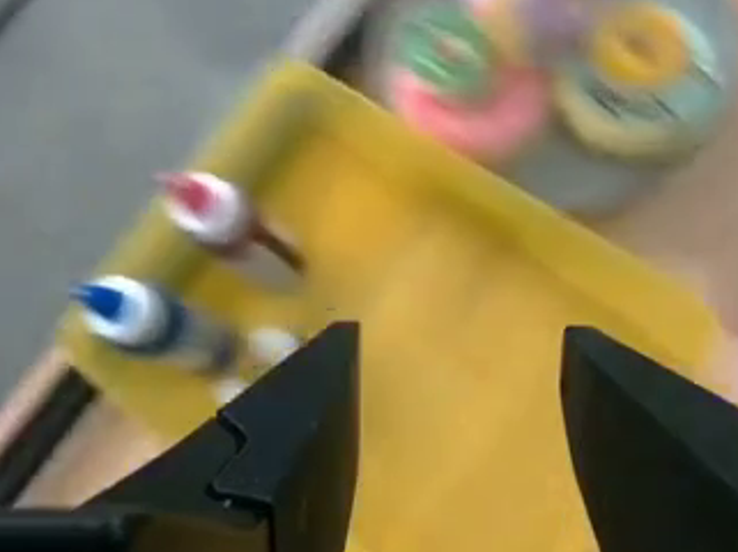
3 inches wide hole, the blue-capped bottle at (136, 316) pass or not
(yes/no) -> yes
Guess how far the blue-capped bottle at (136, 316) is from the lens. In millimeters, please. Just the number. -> 318
